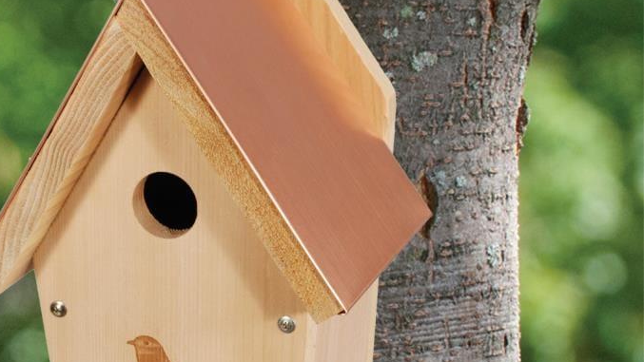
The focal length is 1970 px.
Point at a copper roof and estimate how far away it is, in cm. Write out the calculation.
Location: (243, 115)
Endpoints: (79, 77), (425, 206)
Span in the image = √((425 − 79)² + (206 − 77)²) = 369 px
Real span ≈ 22.0 cm
Depth = focal length × real span / span in the image = 1970 × 22.0 / 369 = 117.5 cm
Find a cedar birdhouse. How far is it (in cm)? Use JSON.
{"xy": [214, 238], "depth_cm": 117.6}
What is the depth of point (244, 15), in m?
1.196
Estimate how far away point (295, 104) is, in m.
1.195
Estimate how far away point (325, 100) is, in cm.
122.3
